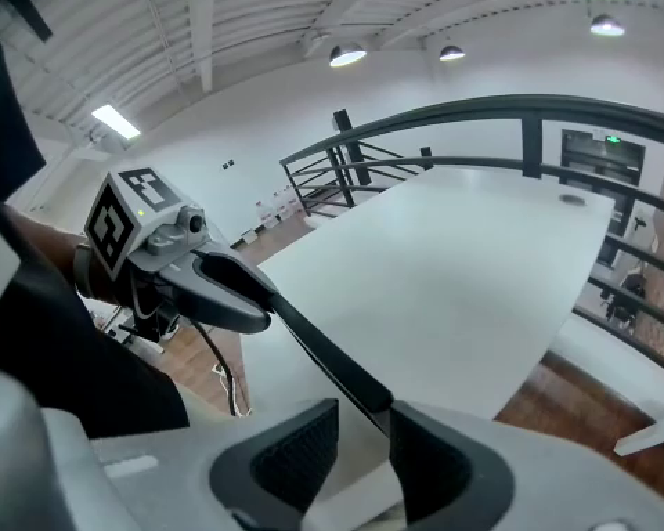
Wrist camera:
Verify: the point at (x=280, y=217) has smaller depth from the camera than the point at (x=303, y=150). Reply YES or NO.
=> NO
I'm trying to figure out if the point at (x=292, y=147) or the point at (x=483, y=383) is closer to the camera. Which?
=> the point at (x=483, y=383)
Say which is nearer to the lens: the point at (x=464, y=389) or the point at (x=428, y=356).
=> the point at (x=464, y=389)
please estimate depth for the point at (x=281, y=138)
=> 351 centimetres
